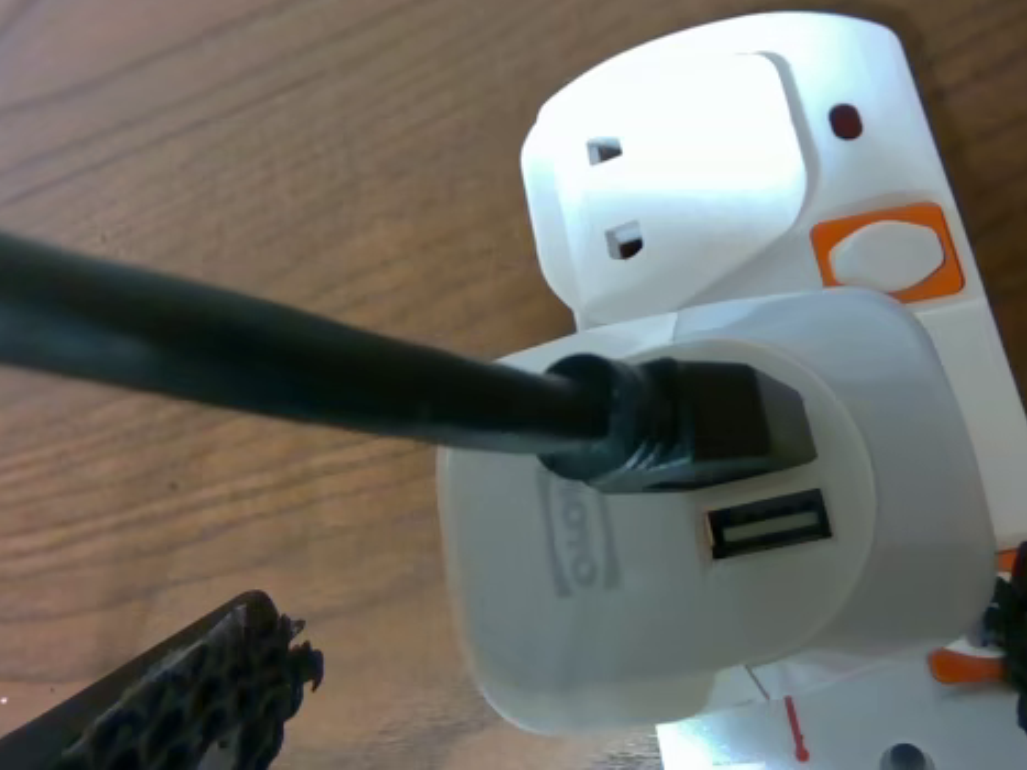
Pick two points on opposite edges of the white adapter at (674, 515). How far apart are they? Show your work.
Real size ≈ 6.3 cm
Edge pixels: (450, 565), (969, 451)
Size in pixels = √((969 − 450)² + (565 − 451)²) = 531 px
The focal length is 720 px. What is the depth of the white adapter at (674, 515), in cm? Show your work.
Depth = focal length × real size ÷ size in pixels = 720 × 6.3 ÷ 531 = 8.5 cm
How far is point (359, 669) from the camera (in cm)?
15.9
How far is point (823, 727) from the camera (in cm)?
10.1
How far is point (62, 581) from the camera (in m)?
0.196
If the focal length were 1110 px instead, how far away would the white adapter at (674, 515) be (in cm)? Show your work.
Depth = focal length × real size ÷ size in pixels = 1110 × 6.3 ÷ 531 = 13.2 cm
